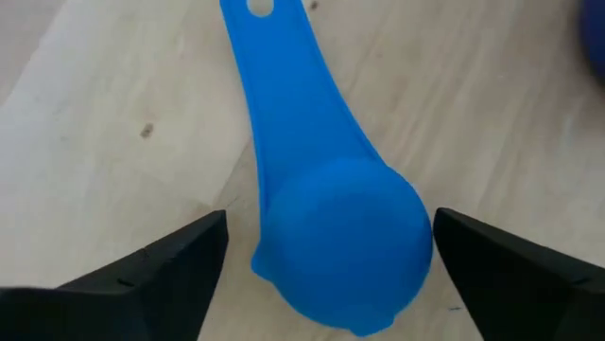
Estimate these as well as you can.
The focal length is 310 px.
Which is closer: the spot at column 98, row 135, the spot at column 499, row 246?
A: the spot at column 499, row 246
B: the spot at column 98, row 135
A
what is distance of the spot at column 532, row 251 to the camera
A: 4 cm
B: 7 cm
B
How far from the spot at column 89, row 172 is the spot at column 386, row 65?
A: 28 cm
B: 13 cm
B
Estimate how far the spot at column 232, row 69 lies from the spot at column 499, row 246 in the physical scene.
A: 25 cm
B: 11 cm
B
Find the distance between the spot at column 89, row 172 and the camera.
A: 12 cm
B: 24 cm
A
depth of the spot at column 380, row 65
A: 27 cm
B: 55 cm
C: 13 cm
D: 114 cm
C
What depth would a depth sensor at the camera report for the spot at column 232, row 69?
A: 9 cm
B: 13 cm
B
